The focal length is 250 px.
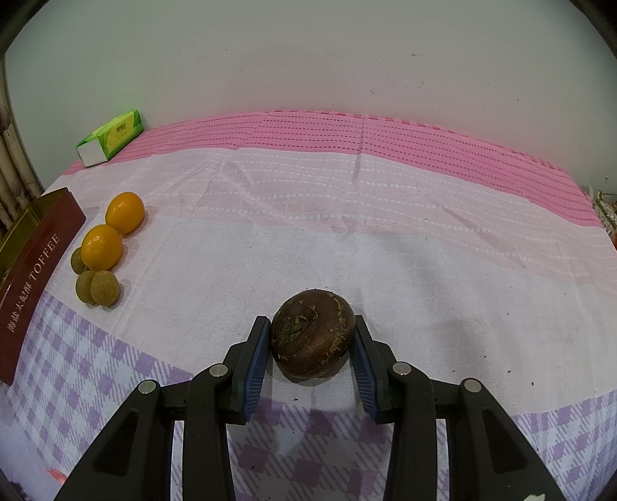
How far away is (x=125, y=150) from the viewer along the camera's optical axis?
0.35 meters

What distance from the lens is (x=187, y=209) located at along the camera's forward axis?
0.651ft

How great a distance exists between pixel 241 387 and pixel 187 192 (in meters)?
0.20

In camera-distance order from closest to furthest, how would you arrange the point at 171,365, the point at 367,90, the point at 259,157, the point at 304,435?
the point at 304,435
the point at 171,365
the point at 259,157
the point at 367,90

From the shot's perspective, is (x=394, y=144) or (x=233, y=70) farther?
(x=233, y=70)

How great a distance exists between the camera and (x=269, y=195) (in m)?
0.20

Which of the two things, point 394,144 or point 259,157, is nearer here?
point 259,157

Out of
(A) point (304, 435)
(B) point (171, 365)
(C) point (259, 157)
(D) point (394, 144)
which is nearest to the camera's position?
(A) point (304, 435)

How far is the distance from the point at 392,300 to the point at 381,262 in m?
0.03

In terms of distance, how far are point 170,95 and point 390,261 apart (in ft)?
1.60

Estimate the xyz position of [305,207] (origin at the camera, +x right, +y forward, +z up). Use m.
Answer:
(-0.002, 0.191, 0.034)

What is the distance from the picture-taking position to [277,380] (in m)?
0.11

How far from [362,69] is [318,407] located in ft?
1.33

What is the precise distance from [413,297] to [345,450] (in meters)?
0.09

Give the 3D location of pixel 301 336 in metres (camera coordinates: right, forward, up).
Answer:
(-0.003, 0.096, -0.035)

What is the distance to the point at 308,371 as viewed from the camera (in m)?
0.09

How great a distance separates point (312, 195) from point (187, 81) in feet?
1.22

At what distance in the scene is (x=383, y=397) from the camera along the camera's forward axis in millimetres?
65

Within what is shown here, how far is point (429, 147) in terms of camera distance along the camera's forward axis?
0.28 meters

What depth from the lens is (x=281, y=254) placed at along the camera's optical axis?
16.1cm

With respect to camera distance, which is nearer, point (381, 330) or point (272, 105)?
point (381, 330)

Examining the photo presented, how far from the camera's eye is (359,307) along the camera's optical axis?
13.2 cm

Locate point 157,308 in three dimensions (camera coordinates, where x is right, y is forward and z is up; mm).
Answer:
(-97, 133, -36)
